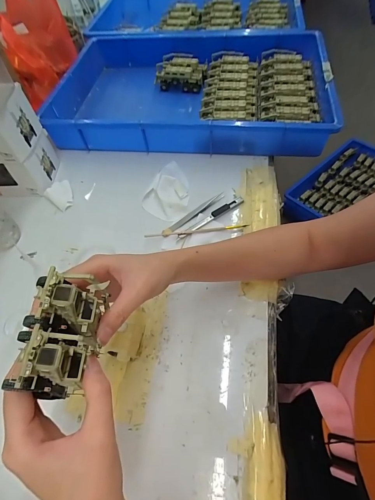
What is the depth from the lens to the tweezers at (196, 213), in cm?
48.1
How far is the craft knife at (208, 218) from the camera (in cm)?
47.3
